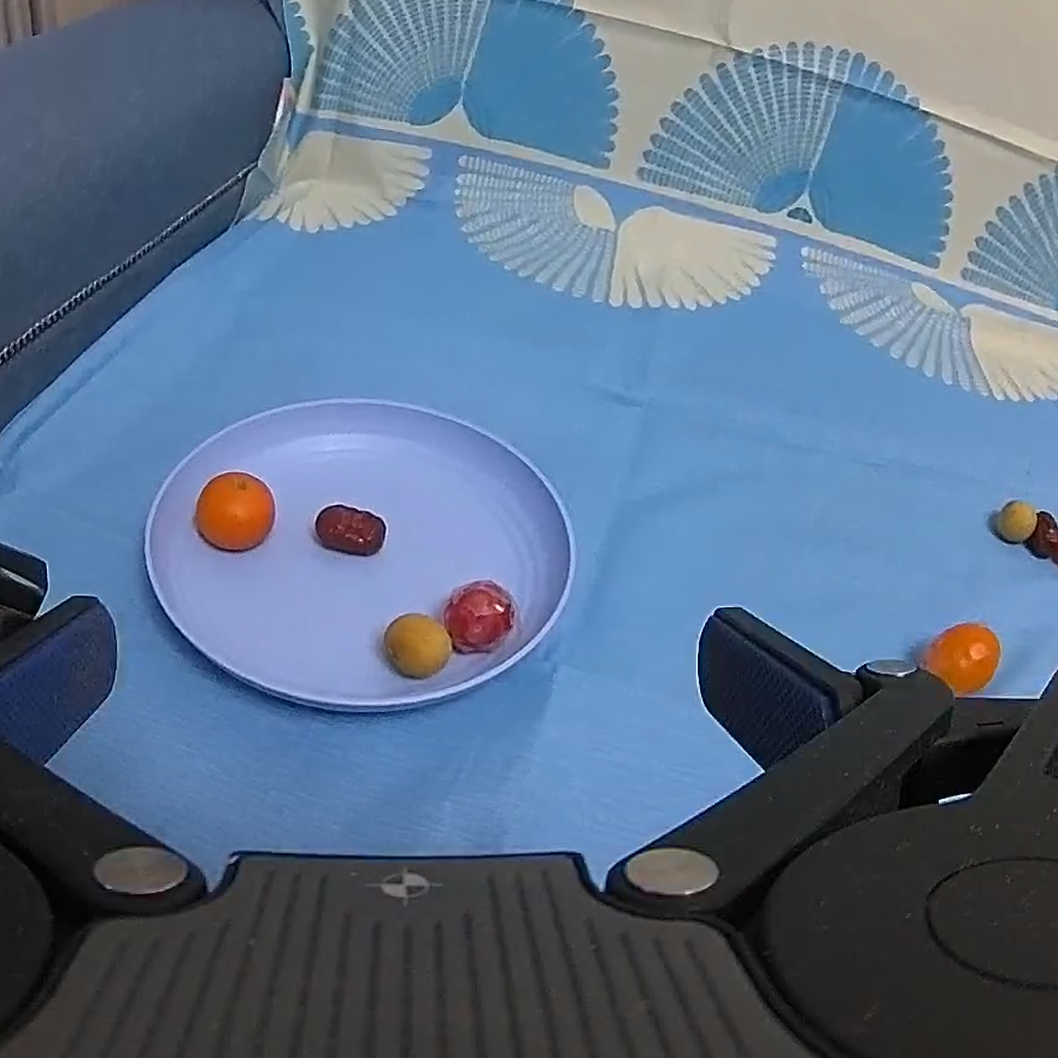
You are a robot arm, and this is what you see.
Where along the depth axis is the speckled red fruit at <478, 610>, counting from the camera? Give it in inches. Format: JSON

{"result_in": 15.0}

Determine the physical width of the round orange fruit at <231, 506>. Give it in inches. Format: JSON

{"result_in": 1.6}

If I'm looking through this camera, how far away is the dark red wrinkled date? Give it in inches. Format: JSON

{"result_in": 17.0}

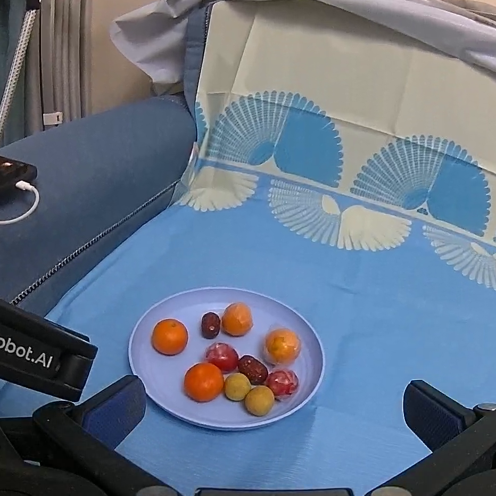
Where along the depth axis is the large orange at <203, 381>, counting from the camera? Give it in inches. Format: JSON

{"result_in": 14.1}

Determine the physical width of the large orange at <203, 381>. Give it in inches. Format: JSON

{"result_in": 1.5}

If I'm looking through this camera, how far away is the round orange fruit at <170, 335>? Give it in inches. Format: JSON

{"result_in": 15.8}

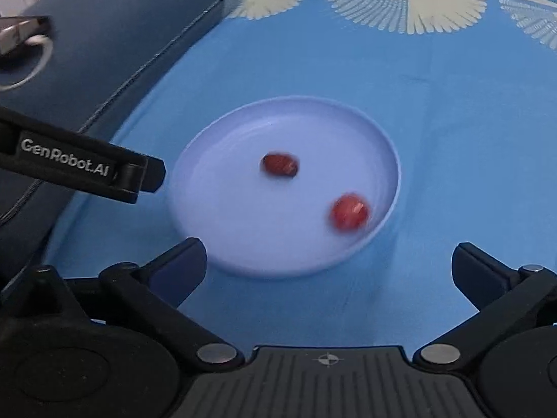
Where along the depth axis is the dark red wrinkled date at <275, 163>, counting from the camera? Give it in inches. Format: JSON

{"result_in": 13.4}

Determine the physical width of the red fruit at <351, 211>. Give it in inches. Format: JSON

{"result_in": 1.2}

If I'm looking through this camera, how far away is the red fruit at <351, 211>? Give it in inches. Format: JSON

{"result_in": 11.5}

